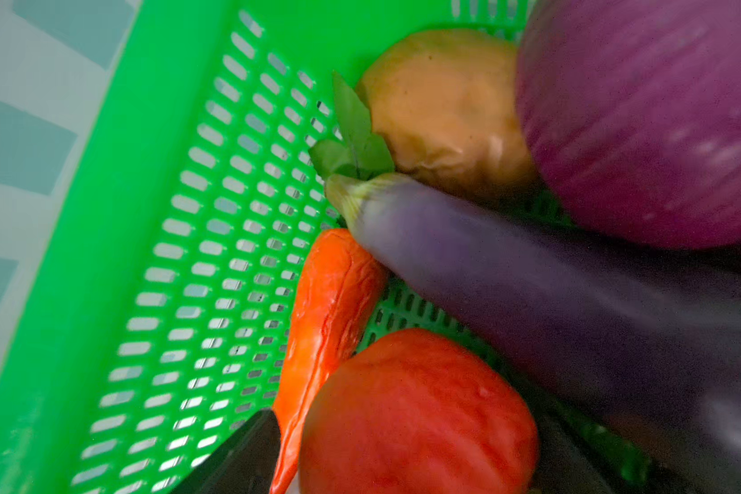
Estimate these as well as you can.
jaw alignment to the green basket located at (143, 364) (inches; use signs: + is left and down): (3.2, -0.7)
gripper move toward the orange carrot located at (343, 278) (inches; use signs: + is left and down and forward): (0.9, -1.0, 1.8)
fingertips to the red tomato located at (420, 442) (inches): 1.0
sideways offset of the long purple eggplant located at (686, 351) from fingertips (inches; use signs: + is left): -2.5
